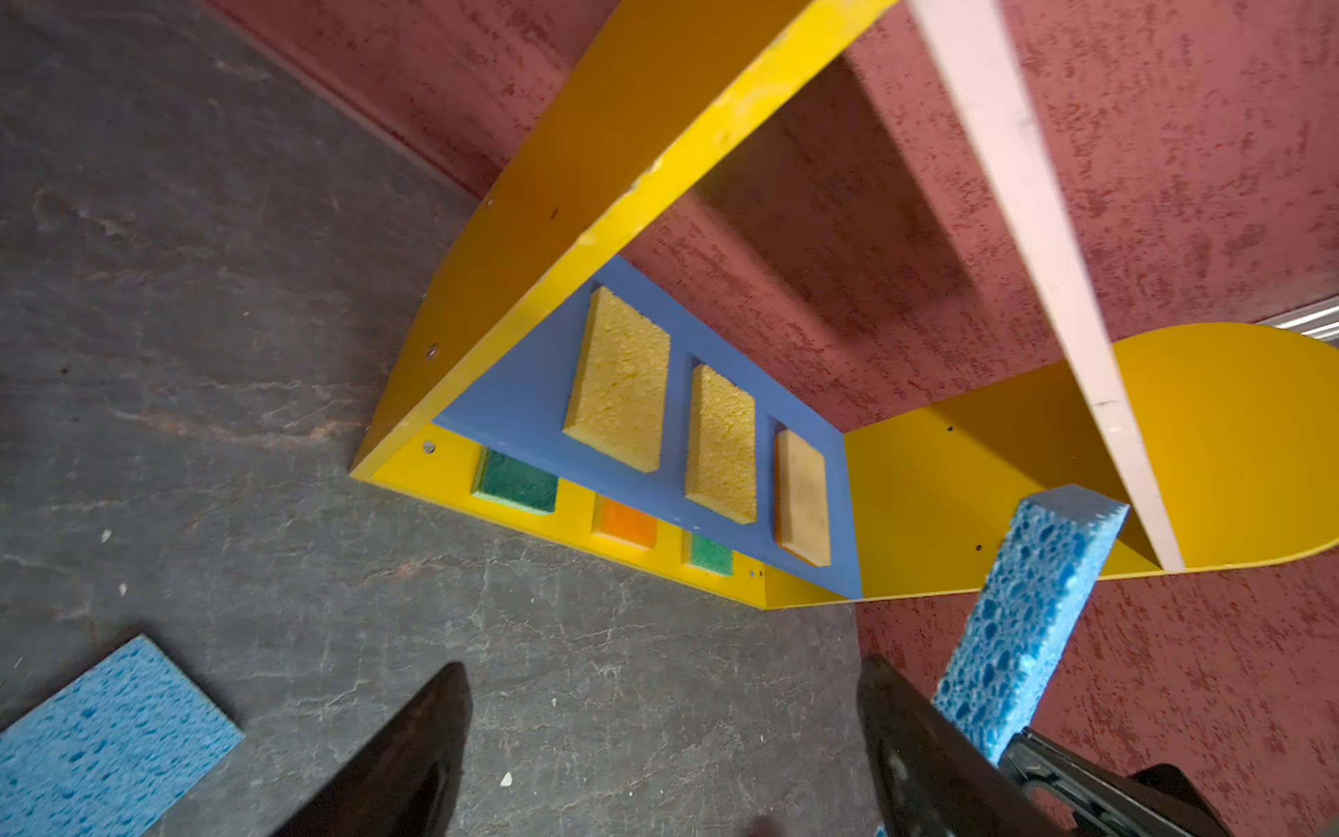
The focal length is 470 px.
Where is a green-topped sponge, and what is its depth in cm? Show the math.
Location: (513, 483)
Edges: (476, 471), (555, 495)
Span in pixels = sqrt((555 - 476)^2 + (495 - 471)^2) = 83 px
True span ≈ 7.1 cm
Depth = focal length * true span / span in pixels = 470 * 7.1 / 83 = 40.2 cm
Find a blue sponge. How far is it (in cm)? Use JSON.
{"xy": [114, 748], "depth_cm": 23.3}
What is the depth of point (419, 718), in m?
0.078
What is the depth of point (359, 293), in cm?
39.3
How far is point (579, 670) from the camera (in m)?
0.426
